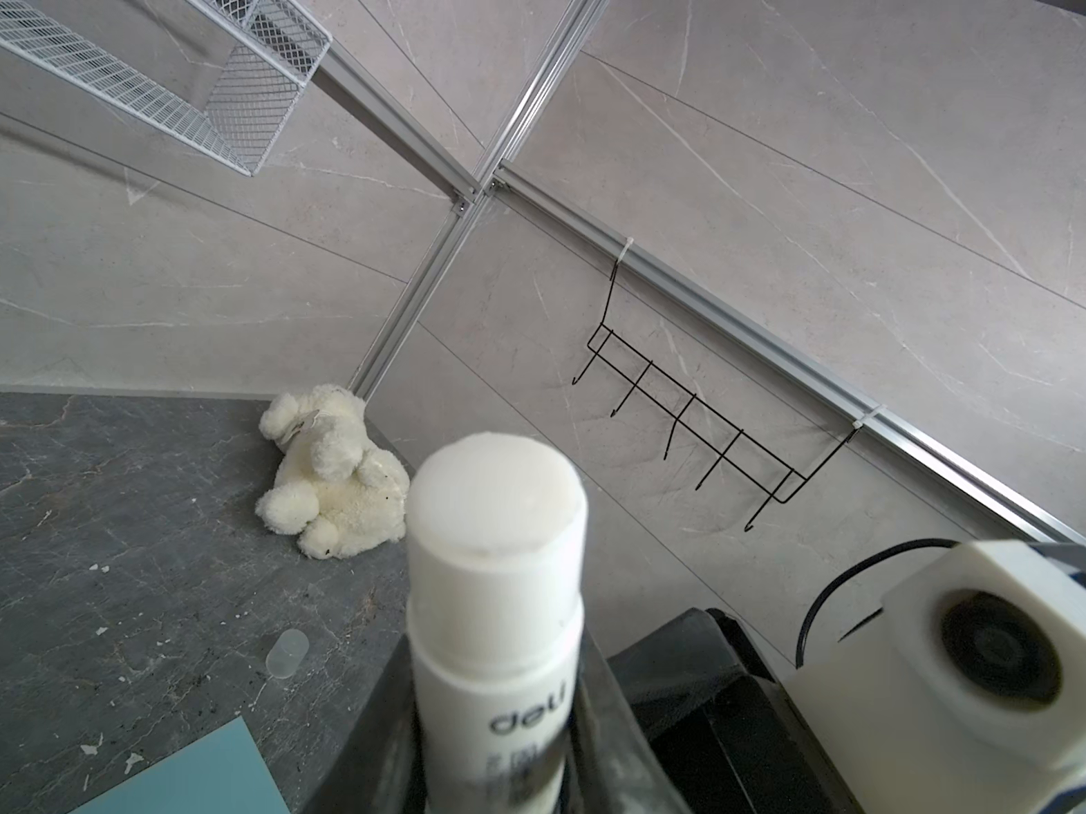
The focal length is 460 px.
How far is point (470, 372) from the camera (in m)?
0.830
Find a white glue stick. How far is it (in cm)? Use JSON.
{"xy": [495, 643], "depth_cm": 5.3}
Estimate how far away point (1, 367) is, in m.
0.446
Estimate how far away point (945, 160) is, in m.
0.559
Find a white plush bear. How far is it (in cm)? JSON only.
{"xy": [334, 499], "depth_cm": 50.3}
